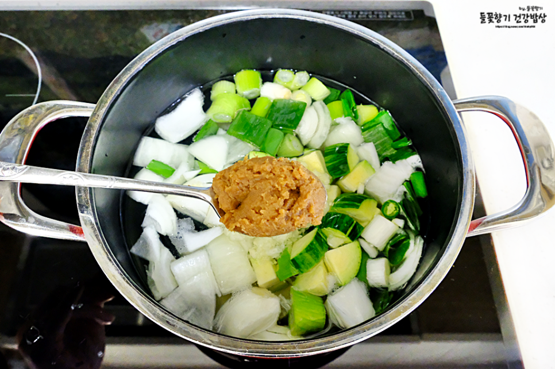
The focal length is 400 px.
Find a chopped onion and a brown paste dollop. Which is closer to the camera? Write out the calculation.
Chopped onion: pixel (248, 313), depth ≈ 23.8 cm
Brown paste dollop: pixel (268, 196), depth ≈ 21.4 cm
Comparison: 21.4 < 23.8
Answer: brown paste dollop
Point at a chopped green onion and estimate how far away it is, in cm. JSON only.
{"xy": [305, 313], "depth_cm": 23.8}
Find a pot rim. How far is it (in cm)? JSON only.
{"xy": [251, 345], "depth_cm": 19.5}
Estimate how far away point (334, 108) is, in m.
0.30
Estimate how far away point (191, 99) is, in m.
0.31
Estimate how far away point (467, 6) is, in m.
0.35
